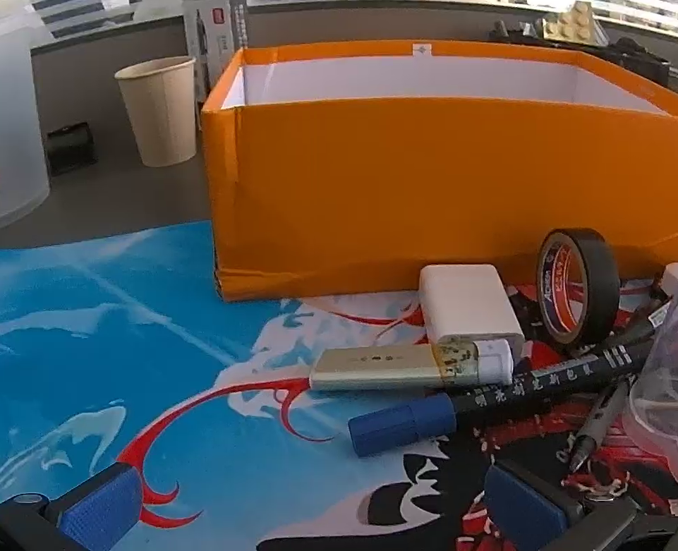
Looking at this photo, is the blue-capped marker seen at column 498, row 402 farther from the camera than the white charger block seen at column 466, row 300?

No

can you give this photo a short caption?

orange box and small items on a colourful mat

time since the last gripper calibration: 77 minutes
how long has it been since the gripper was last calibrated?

77 minutes

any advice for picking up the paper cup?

grip it gently so it doesn't crush

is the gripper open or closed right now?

it's open, with a wide gap between the two fingers.

